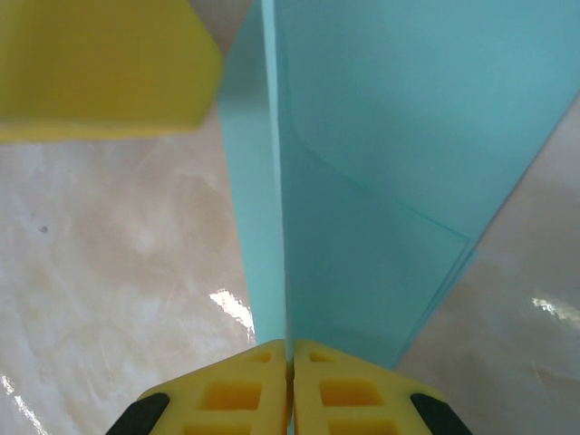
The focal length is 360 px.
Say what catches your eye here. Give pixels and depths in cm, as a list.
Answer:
- paper plane (381, 181): 9.8 cm

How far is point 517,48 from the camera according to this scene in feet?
0.274

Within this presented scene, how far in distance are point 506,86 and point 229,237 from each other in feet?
0.286

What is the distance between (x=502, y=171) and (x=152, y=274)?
0.377ft

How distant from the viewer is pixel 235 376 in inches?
2.75

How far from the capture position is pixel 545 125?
0.082 meters

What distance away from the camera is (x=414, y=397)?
62 millimetres

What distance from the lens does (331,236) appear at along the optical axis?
0.105 meters

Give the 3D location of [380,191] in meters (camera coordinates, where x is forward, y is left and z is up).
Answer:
(0.099, -0.025, 0.008)

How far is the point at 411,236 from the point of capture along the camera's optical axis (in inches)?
3.75

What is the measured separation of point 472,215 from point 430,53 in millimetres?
43

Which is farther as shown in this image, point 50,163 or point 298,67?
point 50,163

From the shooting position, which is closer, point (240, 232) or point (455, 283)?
point (455, 283)

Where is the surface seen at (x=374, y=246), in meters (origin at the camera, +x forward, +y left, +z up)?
(0.100, -0.024, -0.007)

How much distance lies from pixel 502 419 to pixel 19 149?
20.8 centimetres

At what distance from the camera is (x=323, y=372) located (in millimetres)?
71

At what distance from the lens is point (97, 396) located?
0.141 metres

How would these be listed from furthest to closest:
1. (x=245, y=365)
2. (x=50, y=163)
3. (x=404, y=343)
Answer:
(x=50, y=163) → (x=404, y=343) → (x=245, y=365)
